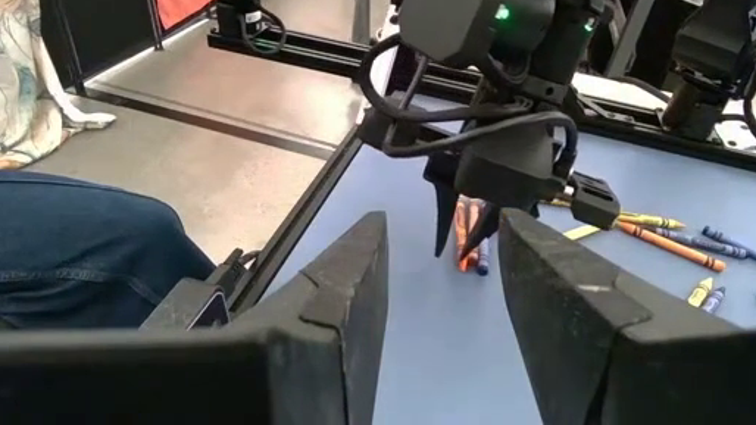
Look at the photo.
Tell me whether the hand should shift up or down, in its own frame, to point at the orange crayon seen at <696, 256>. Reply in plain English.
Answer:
In gripper coordinates, the vertical direction toward the orange crayon seen at <696, 256> is down.
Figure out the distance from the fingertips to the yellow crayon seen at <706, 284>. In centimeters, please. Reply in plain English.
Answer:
Measured from the fingertips, the yellow crayon seen at <706, 284> is 37.5 centimeters away.
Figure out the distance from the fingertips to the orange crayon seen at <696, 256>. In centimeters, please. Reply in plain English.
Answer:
Measured from the fingertips, the orange crayon seen at <696, 256> is 39.4 centimeters away.
